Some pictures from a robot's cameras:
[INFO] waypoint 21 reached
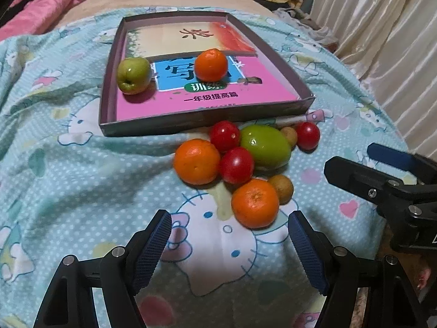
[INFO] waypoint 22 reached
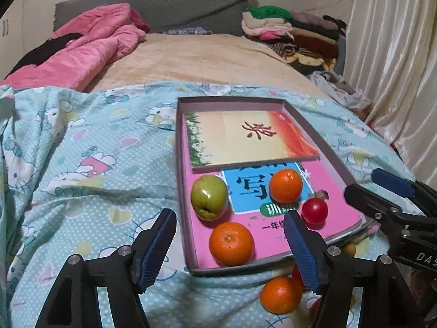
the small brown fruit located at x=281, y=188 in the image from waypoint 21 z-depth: 16.6 centimetres
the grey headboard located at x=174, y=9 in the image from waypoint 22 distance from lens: 132.7 centimetres
